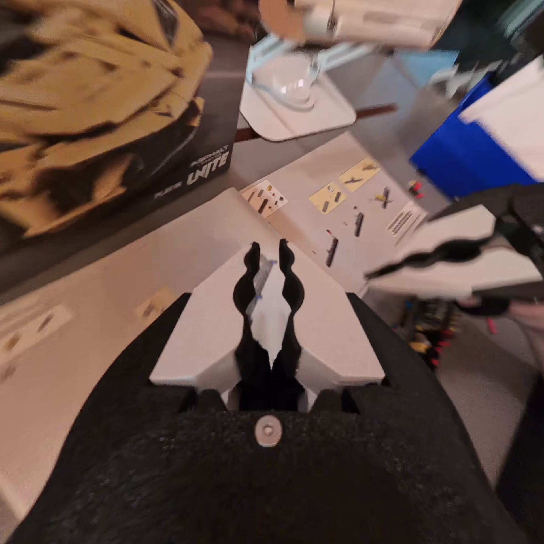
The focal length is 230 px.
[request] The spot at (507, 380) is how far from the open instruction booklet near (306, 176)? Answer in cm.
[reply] My estimate is 39.3 centimetres.
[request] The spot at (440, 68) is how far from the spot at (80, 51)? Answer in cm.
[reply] My estimate is 93.7 centimetres.
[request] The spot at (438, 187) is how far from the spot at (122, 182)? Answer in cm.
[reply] My estimate is 50.2 centimetres.
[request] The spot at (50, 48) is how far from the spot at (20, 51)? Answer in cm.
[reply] My estimate is 1.1 centimetres.
